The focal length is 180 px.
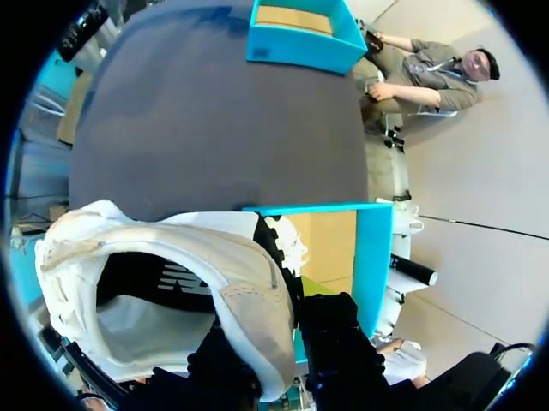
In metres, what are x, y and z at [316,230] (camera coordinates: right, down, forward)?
(0.072, 0.050, 0.440)

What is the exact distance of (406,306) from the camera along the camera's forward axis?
4.753 ft

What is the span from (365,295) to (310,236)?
22.8 cm

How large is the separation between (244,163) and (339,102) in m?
0.321

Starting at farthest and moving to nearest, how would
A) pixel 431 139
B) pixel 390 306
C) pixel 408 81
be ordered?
pixel 390 306, pixel 431 139, pixel 408 81

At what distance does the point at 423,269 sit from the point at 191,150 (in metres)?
1.569

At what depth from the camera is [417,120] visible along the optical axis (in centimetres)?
106.6

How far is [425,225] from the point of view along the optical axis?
1210 millimetres

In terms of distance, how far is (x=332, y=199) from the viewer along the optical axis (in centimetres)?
45.1

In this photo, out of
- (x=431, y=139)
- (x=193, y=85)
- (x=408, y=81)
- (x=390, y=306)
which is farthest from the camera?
(x=390, y=306)

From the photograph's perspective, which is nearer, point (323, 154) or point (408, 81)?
point (323, 154)

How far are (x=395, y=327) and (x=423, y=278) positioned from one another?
1.119 metres

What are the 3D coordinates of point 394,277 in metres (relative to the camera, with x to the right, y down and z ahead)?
(0.943, 0.592, 1.307)

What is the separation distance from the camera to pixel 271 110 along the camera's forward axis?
395 millimetres

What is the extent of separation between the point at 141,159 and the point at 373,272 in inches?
25.38

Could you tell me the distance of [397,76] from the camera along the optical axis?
29.36 inches

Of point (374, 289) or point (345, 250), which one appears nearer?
point (374, 289)

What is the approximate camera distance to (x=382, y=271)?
362 millimetres

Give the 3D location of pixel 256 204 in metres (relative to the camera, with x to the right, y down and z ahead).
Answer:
(-0.070, -0.015, 0.408)

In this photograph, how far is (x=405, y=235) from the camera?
4.496 feet

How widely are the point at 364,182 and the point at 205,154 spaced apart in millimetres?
422

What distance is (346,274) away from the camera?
1.557ft

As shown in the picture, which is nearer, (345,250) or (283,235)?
(283,235)
